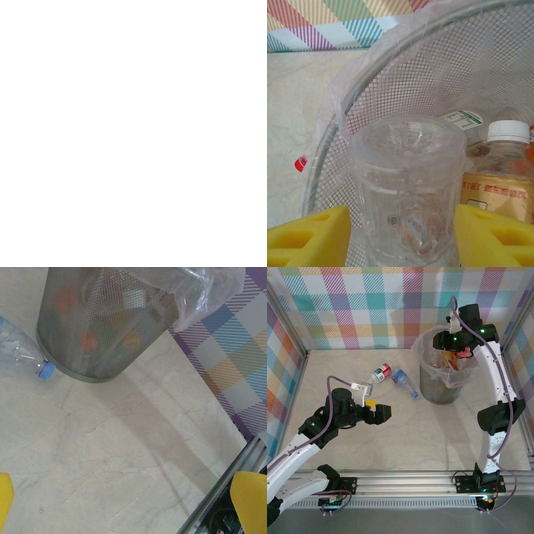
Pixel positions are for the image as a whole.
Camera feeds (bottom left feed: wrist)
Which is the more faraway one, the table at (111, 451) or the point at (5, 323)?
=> the table at (111, 451)
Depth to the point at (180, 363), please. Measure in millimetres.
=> 692 millimetres
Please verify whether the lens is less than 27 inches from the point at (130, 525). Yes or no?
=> yes
